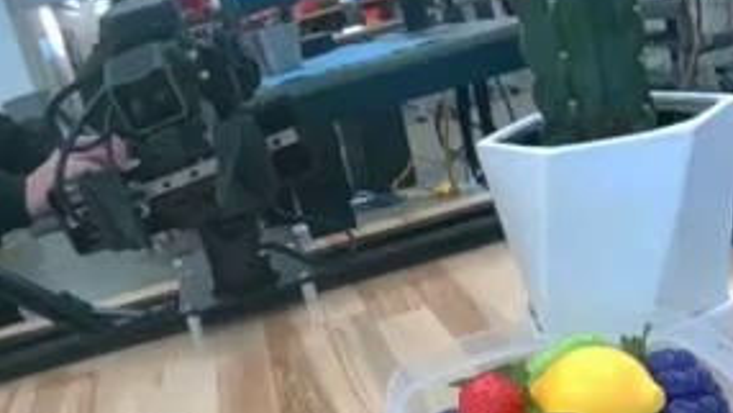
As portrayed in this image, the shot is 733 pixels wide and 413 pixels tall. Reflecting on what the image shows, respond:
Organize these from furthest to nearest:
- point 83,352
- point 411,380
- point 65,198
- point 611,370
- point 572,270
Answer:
point 83,352
point 65,198
point 572,270
point 411,380
point 611,370

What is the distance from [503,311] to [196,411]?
0.24 metres

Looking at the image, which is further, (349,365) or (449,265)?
(449,265)

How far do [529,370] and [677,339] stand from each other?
82 mm

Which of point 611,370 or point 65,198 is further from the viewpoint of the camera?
point 65,198

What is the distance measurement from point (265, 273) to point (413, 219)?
0.19 meters

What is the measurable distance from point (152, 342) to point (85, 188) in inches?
9.00

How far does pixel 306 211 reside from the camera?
1.14 metres

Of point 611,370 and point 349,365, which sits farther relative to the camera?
point 349,365

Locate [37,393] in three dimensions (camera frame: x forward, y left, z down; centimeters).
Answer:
(67.7, 28.1, 15.8)

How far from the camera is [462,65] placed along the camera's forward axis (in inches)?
47.95

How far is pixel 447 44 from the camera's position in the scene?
1204 millimetres

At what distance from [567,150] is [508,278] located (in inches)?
9.68

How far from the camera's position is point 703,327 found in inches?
16.90

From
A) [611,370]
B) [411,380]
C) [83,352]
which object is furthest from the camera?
[83,352]

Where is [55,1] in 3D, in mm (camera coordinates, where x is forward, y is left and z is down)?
(4611, 1722, -1126)

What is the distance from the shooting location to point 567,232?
48.1 cm

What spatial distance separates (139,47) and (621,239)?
13.02 inches

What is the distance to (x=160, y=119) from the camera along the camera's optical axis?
0.57 meters

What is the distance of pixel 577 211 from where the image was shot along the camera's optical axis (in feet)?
1.55

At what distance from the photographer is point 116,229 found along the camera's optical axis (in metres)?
0.56

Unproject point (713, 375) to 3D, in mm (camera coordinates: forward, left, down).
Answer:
(402, -162, 80)

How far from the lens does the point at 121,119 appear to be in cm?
56.2
